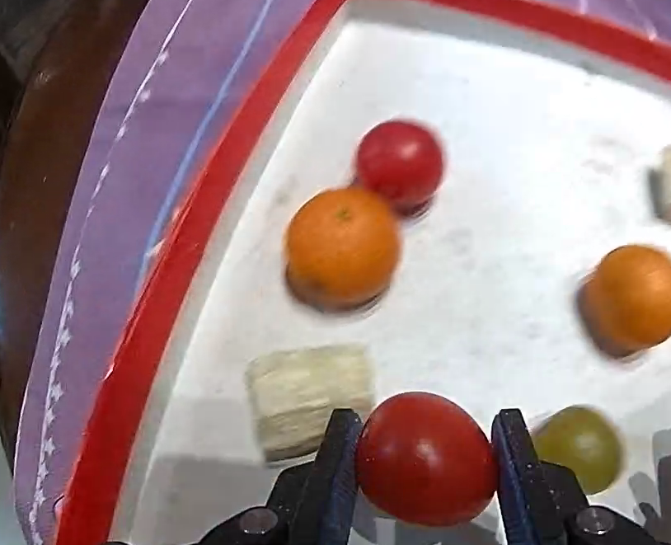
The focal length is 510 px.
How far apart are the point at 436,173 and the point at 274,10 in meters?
0.142

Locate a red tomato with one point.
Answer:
[424,462]

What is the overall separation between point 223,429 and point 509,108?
0.566 feet

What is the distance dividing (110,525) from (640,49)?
0.955 ft

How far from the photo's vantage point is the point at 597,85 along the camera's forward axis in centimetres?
21.3

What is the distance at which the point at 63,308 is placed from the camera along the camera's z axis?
0.615ft

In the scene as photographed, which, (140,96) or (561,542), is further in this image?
(140,96)

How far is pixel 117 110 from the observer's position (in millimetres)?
221

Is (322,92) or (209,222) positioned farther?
(322,92)

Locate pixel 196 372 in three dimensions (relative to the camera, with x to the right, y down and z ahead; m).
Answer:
(-0.046, 0.032, 0.159)

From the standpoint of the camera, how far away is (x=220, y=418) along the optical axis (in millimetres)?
152

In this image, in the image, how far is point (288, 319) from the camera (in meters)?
0.165

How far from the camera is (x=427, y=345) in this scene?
15.8 centimetres

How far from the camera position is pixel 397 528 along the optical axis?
0.132 meters

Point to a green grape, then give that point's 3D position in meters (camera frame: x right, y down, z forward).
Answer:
(581, 447), at (0.065, 0.047, 0.118)

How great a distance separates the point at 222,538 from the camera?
0.074m

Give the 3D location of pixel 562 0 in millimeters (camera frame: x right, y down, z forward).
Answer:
(118, -153, 230)

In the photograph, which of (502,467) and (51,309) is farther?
(51,309)

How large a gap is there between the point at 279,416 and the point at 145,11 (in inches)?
9.28
